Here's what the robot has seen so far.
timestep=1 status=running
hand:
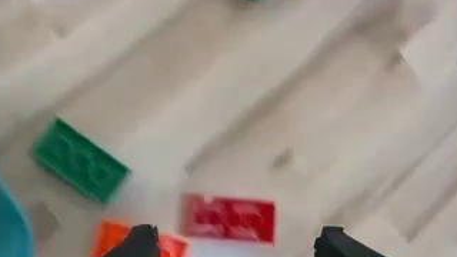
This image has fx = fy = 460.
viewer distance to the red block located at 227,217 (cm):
33.4
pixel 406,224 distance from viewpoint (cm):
40.1
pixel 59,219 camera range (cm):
31.9
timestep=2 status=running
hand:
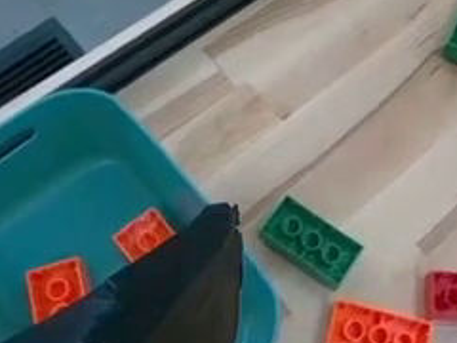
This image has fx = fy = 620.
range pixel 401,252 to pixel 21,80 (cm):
57.8
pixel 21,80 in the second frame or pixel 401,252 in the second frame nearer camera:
pixel 401,252 in the second frame
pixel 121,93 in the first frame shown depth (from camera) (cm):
35.1
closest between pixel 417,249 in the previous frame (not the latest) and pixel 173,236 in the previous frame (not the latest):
pixel 173,236 in the previous frame (not the latest)
